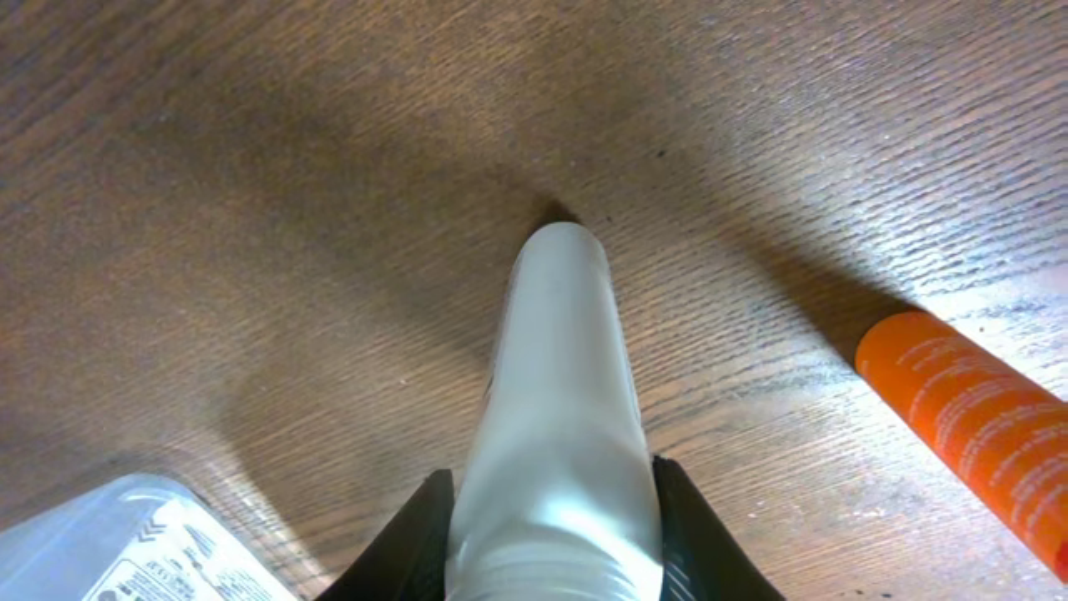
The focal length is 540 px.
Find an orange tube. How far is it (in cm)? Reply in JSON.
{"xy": [960, 419], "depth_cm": 12.7}
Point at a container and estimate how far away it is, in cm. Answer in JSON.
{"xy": [136, 543], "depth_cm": 16.8}
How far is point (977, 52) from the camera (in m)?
0.132
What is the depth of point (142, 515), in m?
0.176
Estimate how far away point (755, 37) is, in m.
0.132
